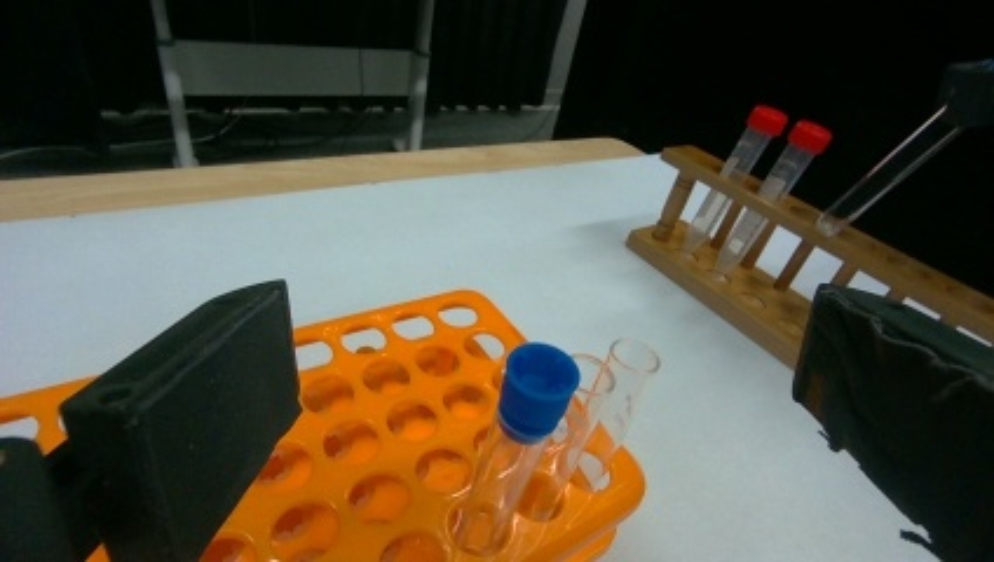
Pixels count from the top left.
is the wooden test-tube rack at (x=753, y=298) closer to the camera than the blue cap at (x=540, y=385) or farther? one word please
farther

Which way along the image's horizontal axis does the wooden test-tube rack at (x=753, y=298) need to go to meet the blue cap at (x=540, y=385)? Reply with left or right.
left

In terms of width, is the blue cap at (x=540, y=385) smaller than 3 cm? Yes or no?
yes

